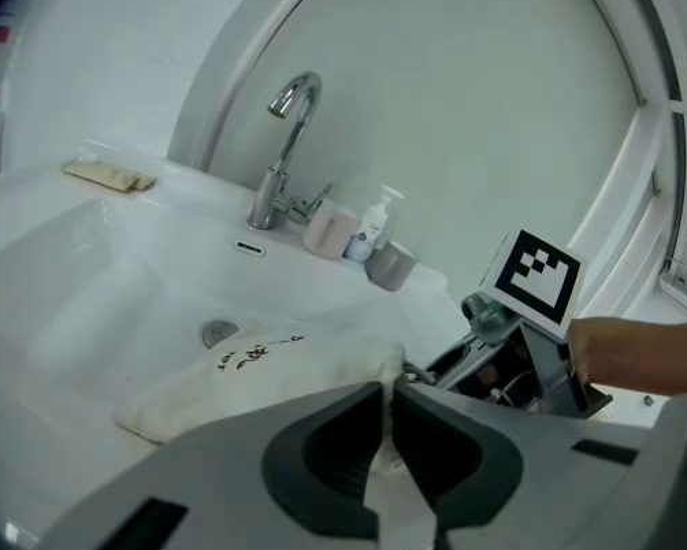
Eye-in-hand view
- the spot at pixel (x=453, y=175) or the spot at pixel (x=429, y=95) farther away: spot at pixel (x=453, y=175)
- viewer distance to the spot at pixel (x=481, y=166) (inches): 21.2
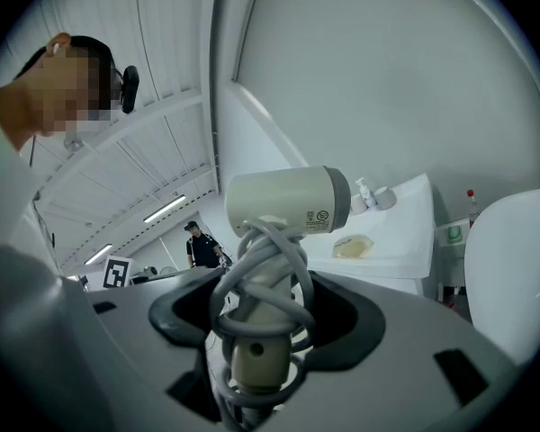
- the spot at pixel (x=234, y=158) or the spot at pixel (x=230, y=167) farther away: spot at pixel (x=230, y=167)
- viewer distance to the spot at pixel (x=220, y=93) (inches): 46.5
